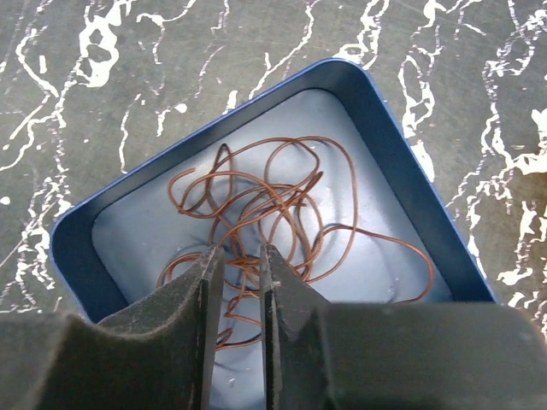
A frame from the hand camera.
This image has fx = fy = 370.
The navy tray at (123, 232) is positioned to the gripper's left.
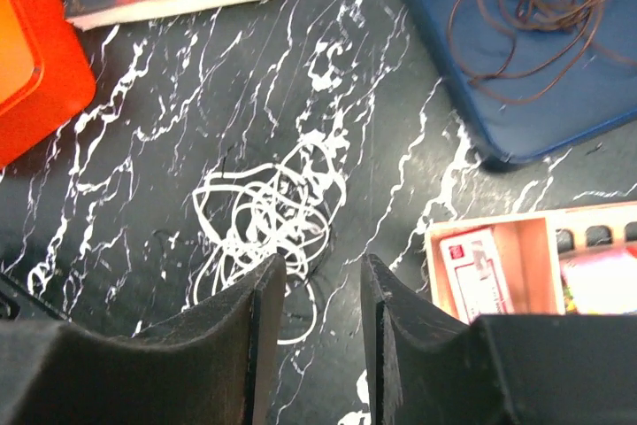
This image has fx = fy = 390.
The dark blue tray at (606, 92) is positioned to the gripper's right.
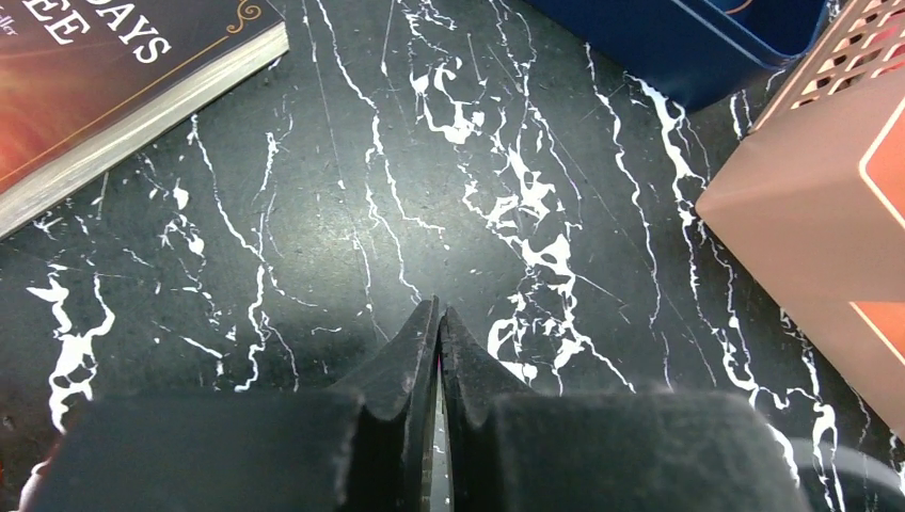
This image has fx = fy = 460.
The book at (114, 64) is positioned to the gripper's left.
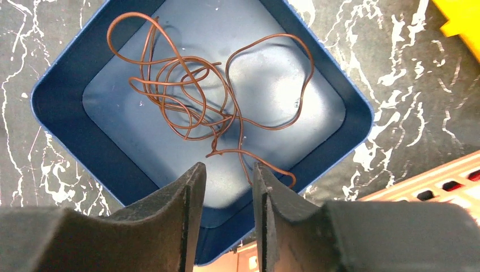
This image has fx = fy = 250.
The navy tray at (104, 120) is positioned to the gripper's left.
